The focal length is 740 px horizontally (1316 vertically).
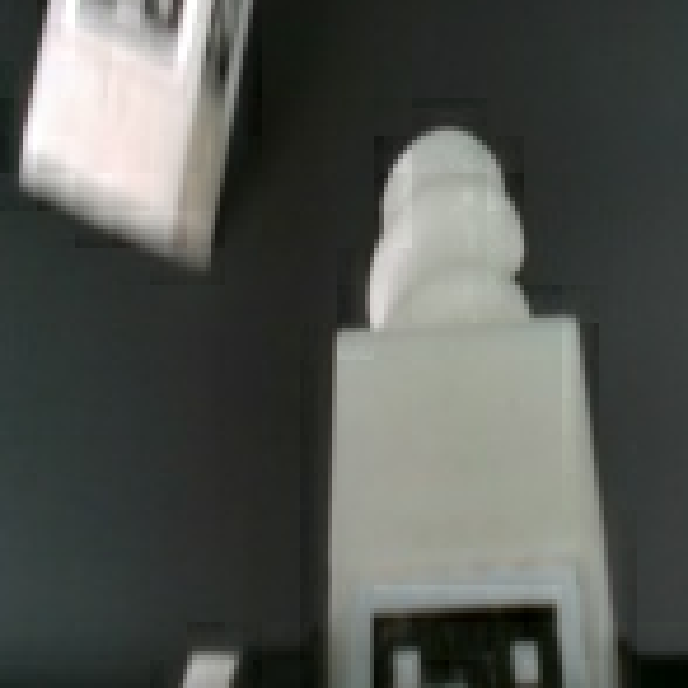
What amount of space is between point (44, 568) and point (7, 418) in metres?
0.021

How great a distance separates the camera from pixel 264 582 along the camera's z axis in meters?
0.171

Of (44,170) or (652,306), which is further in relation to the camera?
(652,306)

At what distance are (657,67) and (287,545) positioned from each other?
0.349 feet

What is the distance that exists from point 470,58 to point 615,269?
4.4cm

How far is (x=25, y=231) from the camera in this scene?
176 millimetres

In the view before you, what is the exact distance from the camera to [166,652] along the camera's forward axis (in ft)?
0.565

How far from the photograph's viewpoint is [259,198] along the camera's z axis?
172mm

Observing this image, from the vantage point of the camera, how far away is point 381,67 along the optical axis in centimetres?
17.2

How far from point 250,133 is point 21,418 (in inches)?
2.46

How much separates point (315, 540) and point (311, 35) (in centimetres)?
6.6

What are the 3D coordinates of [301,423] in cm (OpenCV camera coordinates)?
(-1.0, 1.0, 17.1)

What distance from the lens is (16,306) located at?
17.6 cm

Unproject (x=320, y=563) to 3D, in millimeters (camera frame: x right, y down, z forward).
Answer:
(-5, 28, 170)

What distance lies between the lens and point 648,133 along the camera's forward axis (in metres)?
0.167

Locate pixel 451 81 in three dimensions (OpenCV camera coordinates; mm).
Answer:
(25, -35, 170)

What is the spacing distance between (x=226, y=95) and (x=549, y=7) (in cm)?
7.5

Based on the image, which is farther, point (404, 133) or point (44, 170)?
point (404, 133)

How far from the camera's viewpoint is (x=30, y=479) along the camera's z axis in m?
0.175

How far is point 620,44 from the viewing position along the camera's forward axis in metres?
0.168
